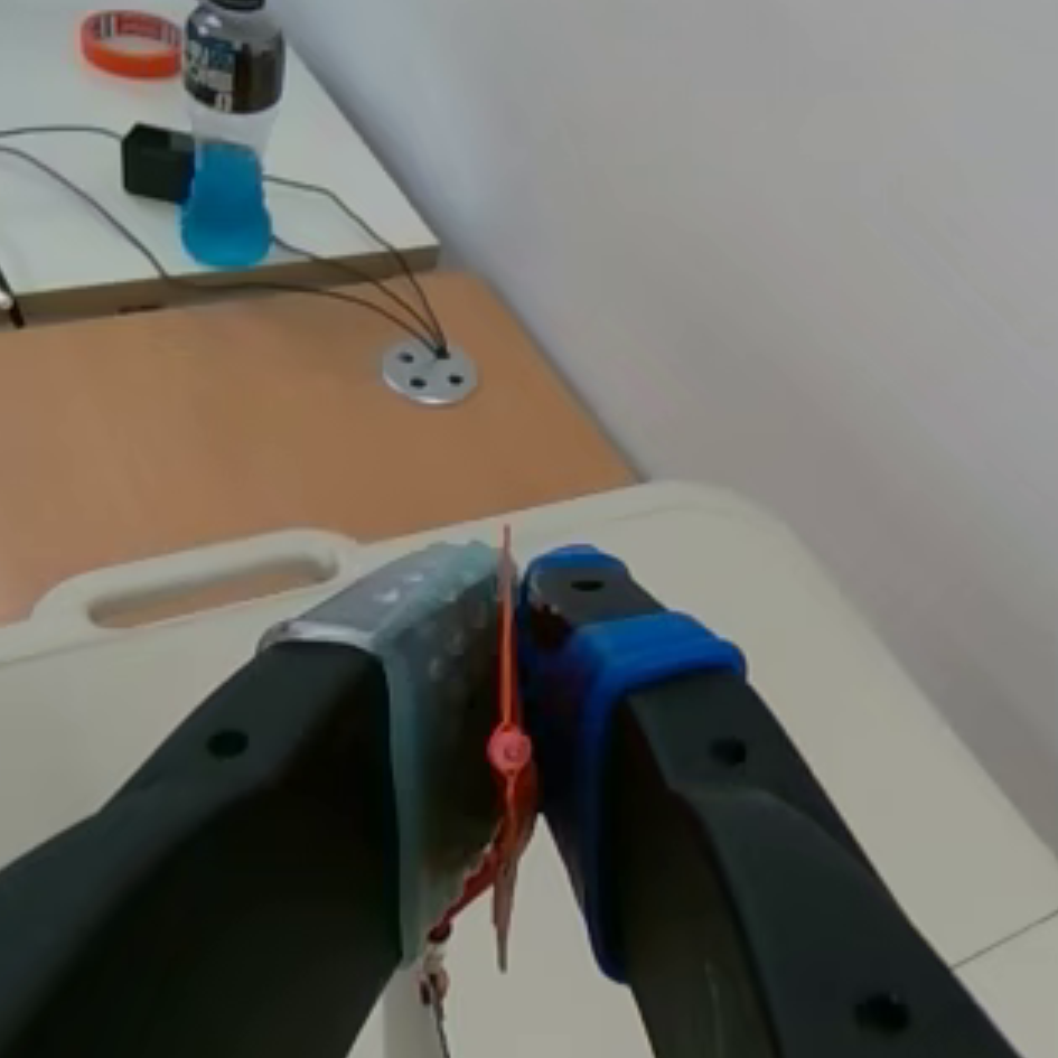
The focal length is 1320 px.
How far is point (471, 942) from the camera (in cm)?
46.9
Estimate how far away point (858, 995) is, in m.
0.07
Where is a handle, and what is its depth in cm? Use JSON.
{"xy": [159, 589], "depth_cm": 54.6}
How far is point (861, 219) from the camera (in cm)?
76.5
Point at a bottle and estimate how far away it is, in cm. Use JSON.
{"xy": [233, 38], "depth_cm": 89.9}
